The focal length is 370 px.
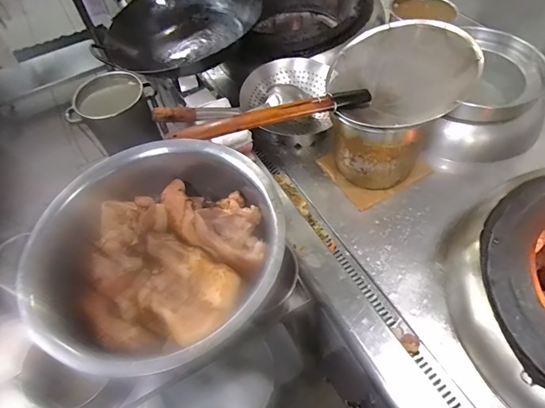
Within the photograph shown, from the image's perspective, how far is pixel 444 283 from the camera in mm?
732

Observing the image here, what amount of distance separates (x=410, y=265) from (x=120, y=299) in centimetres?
55.9

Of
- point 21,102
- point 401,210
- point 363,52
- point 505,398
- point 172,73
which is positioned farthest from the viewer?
point 21,102

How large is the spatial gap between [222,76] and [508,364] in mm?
993

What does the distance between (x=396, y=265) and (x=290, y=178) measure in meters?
0.324

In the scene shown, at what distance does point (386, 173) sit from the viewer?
86.2 centimetres

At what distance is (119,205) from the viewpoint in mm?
608

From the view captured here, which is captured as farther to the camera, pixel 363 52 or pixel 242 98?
pixel 242 98

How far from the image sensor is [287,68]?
1.012 m

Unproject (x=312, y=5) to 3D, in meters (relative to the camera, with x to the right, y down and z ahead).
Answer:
(0.128, -0.634, 1.189)

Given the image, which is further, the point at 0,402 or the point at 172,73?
the point at 172,73

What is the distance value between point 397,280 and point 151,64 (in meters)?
0.870

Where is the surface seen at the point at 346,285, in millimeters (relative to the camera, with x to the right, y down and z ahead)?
(138, 152, 697)

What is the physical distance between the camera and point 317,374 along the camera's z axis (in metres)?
1.102

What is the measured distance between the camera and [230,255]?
0.521 metres

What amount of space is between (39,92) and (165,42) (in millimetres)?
1590

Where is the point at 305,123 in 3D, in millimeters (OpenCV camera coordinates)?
(83, -202, 938)

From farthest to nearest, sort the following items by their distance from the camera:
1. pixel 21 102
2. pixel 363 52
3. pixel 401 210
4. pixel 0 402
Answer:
pixel 21 102 > pixel 401 210 > pixel 363 52 > pixel 0 402

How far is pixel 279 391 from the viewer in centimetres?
113.0

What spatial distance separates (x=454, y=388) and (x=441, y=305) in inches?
5.61

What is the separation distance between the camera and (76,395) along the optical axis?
54.2 cm

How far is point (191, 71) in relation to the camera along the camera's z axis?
1.047 meters

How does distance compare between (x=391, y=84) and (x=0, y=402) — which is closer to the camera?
(x=0, y=402)
